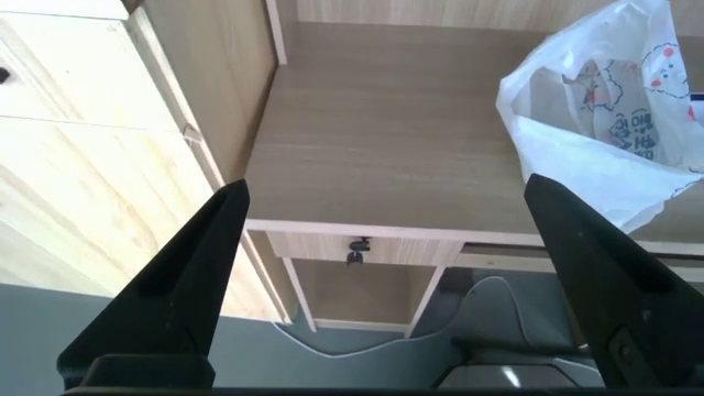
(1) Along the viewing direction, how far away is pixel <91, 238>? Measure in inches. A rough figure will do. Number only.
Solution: 27
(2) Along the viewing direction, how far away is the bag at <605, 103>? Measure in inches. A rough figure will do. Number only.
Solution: 23
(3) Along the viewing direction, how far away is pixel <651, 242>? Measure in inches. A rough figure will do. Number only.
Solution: 18
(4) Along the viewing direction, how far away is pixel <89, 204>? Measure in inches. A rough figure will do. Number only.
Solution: 23
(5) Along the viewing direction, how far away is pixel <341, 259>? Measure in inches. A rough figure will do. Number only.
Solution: 23
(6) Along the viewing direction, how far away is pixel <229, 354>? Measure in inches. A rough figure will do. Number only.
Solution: 42
